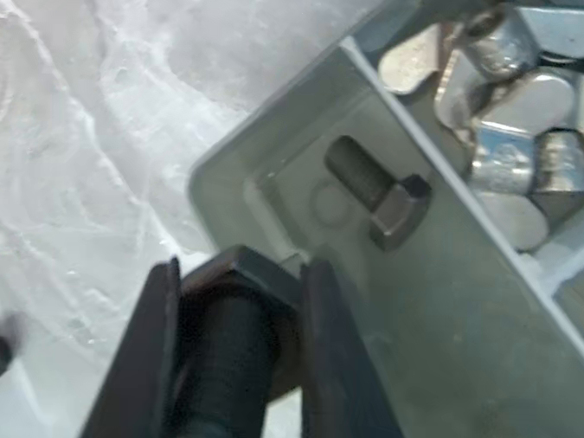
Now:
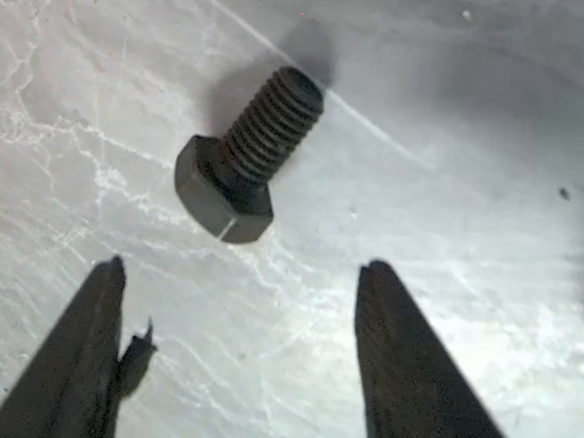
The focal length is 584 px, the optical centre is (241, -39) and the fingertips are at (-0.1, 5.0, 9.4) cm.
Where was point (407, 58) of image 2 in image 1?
[58, 355]
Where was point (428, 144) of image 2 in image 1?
[50, 413]
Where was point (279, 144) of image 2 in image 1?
out of view
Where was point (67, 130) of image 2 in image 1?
out of view
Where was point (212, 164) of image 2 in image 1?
out of view
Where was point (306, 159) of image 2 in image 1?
out of view
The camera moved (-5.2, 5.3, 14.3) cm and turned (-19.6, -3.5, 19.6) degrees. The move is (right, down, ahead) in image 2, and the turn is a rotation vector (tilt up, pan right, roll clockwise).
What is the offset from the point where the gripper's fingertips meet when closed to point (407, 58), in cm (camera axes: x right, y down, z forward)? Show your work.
Match in image 1: (58, 355)
Lens distortion: small
Corrected for the turn = (58, 355) rotated by (19.6, 3.5, -19.6) degrees = (209, 136)
Shift in x = 209 − 407 = -198 px
Pixels from centre = 209 − 241 = -32 px
Depth = (focal length × move right − pixels from centre × move ahead) ÷ shift = (584 × (-5.2) − (-32) × 14.3) ÷ (-198) = (-3036.8 − (-457.6)) ÷ (-198) = -2579.2 ÷ (-198) = 13.0 cm
Right of the camera ≈ 3.7 cm
Down from the camera ≈ 2.0 cm
From the fingertips = (right, down, depth) − fingertips = (3.7, 2.0, 13.0) − (-0.1, 5.0, 9.4) = (3.8, -3.0, 3.6) cm
Between the fingers? no
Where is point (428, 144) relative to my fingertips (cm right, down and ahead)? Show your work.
Match in image 1: (50, 413)
Lens distortion: small, but non-square pixels can throw off triangulation
Estimated depth ≈ 12.2 cm
Right of the camera ≈ 3.9 cm
Down from the camera ≈ 3.6 cm
From the fingertips = (right, down, depth) − fingertips = (3.9, 3.6, 12.2) − (-0.1, 5.0, 9.4) = (4.0, -1.4, 2.8) cm
Between the fingers? no
